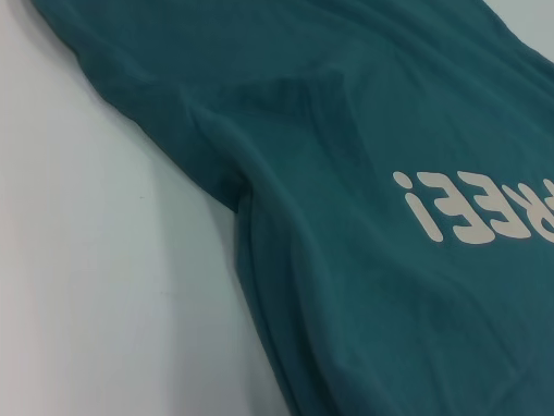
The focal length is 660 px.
[request] Quick one: how much further out is the point at <519, 121> than the point at <113, 125>? Roughly is fine.
[reply] The point at <519, 121> sits 0.23 metres further back.
[request] Which is closer to where the photo was taken from, the point at <529, 136> or the point at <200, 17>?
[reply] The point at <200, 17>, by the look of it.
[request] Would you say the point at <126, 415> lies more than 0.3 metres from where the camera is? Write 1 for yes and 0 for no.
[reply] 0
[request] i need the depth for the point at <198, 386>
Roughly is fine.
[reply] Roughly 0.23 metres.
[request] Distance of the point at <38, 293> from the lens? Roughly is fine.
[reply] I'd estimate 0.22 metres.
